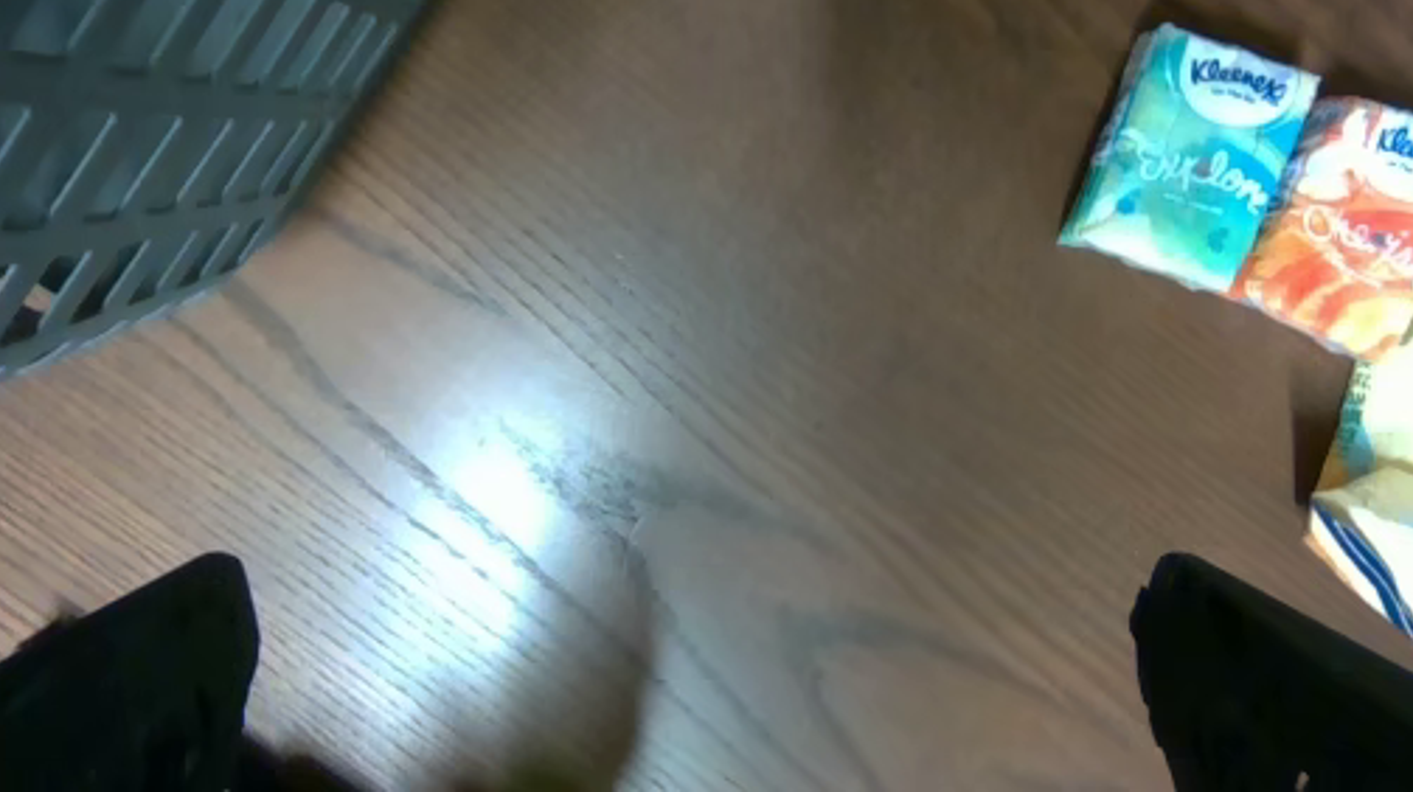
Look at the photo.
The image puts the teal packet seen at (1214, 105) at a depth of 28 cm.
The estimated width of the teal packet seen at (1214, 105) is 5 cm.
